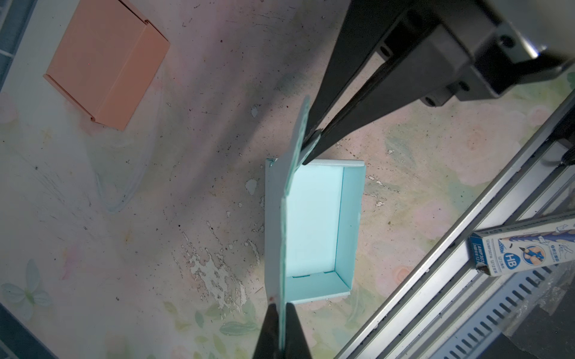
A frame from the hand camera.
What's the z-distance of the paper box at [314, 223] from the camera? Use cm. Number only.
27.2
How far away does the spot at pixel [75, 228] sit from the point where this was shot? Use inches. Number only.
14.2
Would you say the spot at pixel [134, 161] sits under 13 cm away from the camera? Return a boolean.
false
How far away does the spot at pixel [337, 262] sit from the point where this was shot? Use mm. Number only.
278
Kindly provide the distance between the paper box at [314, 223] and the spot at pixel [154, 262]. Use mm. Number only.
275
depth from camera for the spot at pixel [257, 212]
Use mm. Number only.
306
